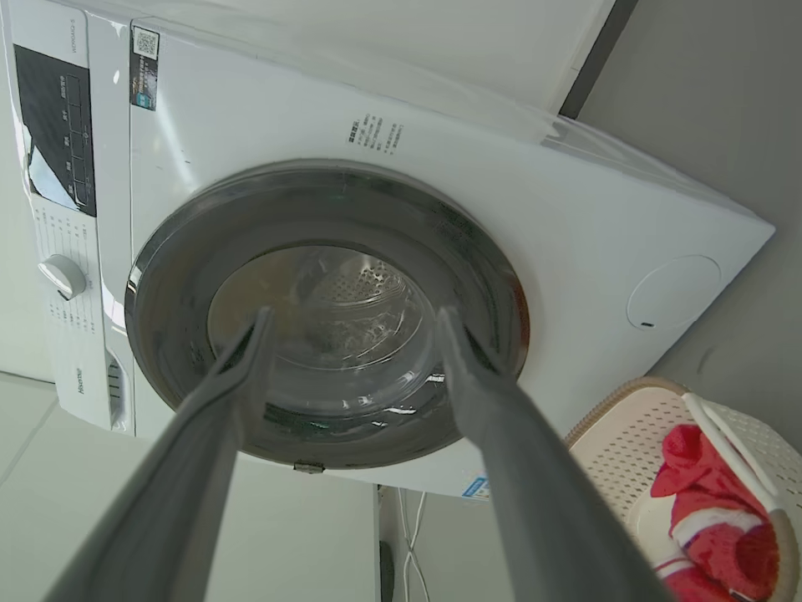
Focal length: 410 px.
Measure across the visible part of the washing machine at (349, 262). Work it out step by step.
Physical size ≈ 82.1 cm
Endpoints: (25, 194), (683, 332)
Size in the image = √((683 − 25)² + (332 − 194)²) = 672 px
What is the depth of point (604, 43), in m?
0.828
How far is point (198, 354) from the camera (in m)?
0.544
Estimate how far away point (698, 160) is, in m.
0.595
